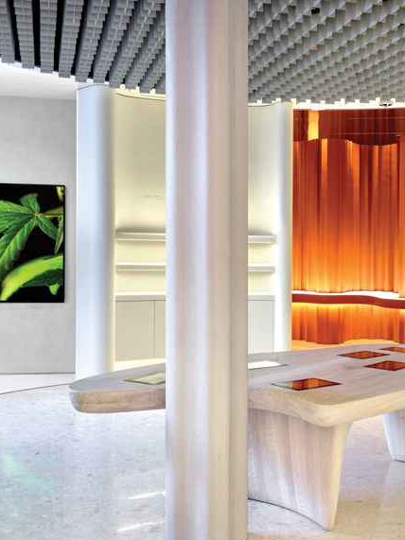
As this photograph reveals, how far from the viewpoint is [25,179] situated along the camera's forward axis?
8.19 metres

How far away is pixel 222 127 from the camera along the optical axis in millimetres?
3261

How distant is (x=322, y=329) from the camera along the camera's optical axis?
10.0 metres

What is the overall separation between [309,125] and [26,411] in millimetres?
5412

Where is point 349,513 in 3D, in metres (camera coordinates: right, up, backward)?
(0.80, -1.33, -3.89)

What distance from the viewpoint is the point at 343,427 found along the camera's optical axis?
3.69m

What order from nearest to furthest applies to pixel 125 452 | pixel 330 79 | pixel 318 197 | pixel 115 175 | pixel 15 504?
pixel 15 504 < pixel 125 452 < pixel 330 79 < pixel 115 175 < pixel 318 197

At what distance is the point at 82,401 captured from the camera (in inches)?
132

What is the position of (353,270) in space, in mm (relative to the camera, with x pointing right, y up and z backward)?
(2108, -12, -9916)

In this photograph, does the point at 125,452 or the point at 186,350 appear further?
the point at 125,452

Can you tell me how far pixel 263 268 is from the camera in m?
8.39

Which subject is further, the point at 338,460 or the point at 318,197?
the point at 318,197

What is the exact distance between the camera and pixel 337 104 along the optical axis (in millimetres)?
8549

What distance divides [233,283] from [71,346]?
17.3 ft

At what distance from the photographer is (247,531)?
3.58 m

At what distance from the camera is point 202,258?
3.25 meters

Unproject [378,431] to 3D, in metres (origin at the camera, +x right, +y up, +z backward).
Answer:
(1.39, -1.28, -5.64)

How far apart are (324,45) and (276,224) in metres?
3.42

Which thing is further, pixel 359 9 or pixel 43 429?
pixel 43 429

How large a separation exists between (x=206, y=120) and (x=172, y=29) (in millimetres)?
474

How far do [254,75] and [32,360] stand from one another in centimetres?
425

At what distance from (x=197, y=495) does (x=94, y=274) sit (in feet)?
14.4

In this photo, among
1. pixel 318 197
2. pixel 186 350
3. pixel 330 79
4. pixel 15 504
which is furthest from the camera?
pixel 318 197
